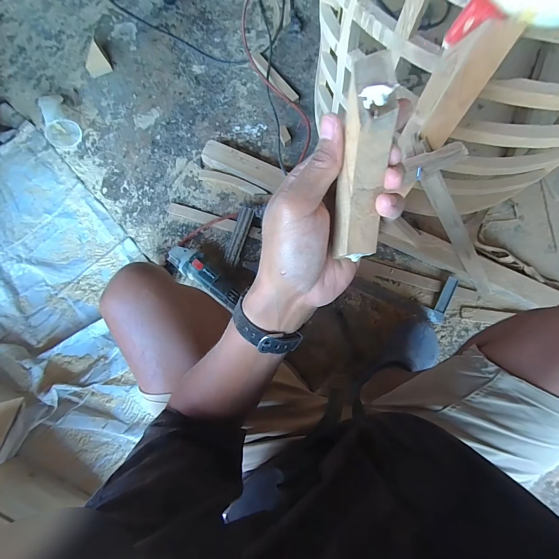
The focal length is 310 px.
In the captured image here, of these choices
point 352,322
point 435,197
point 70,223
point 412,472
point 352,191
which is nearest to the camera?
point 352,191

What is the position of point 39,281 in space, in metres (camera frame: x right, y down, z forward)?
(-0.652, 0.007, 0.827)

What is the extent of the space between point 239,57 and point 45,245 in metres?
0.77

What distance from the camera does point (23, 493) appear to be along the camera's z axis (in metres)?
0.69

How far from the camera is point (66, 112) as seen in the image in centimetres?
87.9

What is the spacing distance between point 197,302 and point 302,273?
278mm

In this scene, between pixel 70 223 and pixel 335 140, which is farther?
pixel 70 223

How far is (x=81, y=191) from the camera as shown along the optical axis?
2.805 feet

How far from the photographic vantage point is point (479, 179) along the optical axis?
0.64m

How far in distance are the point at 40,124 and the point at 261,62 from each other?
66.1cm

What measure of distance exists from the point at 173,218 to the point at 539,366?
818 mm

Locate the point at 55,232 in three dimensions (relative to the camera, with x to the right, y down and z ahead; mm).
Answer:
(-616, -129, 839)

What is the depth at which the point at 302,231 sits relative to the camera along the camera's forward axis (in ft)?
0.63

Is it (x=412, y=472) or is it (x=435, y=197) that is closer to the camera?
(x=412, y=472)

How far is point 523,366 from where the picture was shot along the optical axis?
413 millimetres

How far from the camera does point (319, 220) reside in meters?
0.20

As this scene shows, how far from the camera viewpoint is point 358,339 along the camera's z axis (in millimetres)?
754

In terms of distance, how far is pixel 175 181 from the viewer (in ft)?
2.82

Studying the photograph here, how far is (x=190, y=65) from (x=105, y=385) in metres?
0.93

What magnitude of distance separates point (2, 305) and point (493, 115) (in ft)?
4.67

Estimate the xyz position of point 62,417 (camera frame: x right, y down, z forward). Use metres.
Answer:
(-0.534, 0.339, 0.752)

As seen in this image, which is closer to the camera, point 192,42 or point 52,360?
point 52,360

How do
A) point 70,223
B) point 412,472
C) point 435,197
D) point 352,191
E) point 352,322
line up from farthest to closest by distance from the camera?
point 70,223 → point 352,322 → point 435,197 → point 412,472 → point 352,191
